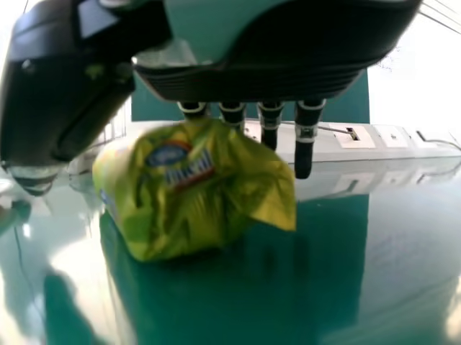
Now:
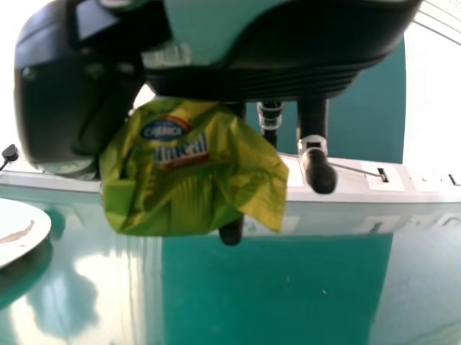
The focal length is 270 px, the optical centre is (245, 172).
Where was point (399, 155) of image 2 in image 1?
[366, 116]
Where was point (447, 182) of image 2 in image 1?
[417, 139]
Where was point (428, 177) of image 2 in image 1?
[397, 134]
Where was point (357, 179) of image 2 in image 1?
[328, 139]
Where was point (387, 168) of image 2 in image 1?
[355, 128]
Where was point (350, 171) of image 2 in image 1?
[320, 131]
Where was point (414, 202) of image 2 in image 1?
[386, 158]
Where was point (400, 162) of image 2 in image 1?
[368, 122]
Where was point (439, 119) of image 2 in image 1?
[402, 80]
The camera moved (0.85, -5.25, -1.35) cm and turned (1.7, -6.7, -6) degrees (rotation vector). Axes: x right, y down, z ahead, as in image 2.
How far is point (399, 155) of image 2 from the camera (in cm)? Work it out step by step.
In image 1: (366, 116)
Lens distortion: too large to triangulate
Depth by eye ≈ 71.5 cm
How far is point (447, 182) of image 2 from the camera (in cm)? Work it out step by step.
In image 1: (417, 139)
Lens distortion: too large to triangulate
Depth by eye ≈ 67.6 cm
